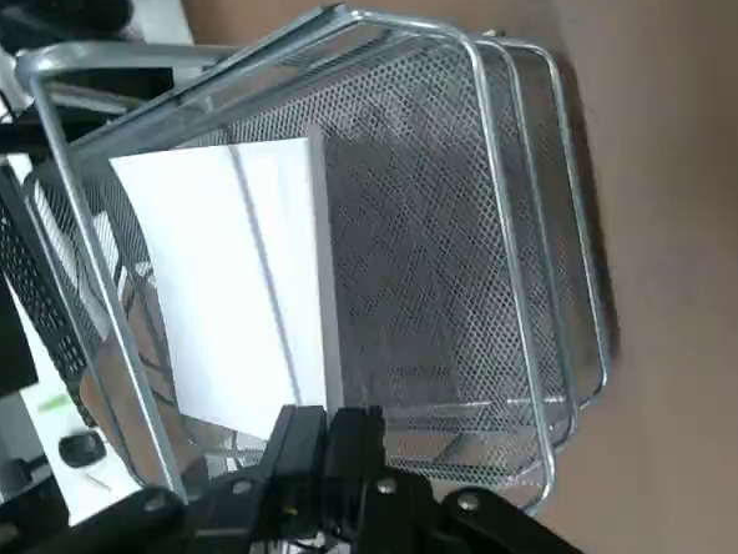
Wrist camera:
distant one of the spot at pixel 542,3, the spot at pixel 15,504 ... The spot at pixel 15,504.
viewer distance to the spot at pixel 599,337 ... 34.1 centimeters.
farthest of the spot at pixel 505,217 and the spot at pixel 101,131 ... The spot at pixel 101,131.
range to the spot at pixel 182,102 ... 26.5 centimeters.
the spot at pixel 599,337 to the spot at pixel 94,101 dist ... 34.9 centimeters.
